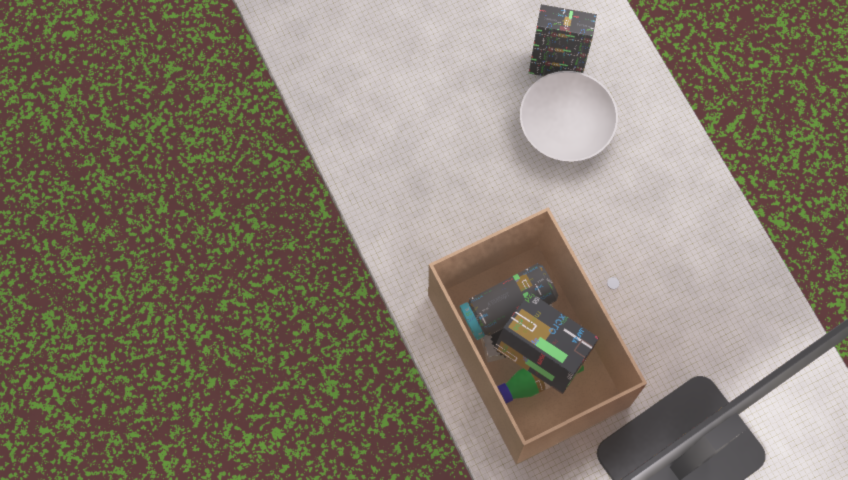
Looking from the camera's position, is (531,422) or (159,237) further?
(159,237)

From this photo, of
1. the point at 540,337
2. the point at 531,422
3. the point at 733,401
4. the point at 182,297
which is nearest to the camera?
the point at 733,401

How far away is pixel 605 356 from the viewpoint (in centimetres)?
211.9

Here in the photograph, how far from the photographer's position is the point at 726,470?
2096 millimetres

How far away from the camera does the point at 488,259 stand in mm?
2148

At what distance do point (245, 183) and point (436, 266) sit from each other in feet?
4.278

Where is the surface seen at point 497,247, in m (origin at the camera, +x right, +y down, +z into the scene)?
(0.113, 0.011, 2.109)

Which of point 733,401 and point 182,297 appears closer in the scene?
point 733,401

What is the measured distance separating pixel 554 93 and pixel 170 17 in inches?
56.11

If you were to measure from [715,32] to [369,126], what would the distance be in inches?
55.32

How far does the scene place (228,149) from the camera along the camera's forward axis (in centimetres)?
328.5

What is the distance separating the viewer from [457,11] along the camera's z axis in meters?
2.350

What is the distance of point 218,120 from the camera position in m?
3.309

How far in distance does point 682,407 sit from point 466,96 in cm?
62.1

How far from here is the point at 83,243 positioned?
3.210 m

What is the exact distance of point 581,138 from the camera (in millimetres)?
2273

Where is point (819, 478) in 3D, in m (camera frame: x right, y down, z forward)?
(0.604, 0.364, 2.103)

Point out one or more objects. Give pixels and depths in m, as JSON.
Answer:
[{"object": "box", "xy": [546, 342], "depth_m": 1.966}, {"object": "bowl", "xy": [568, 116], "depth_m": 2.285}]
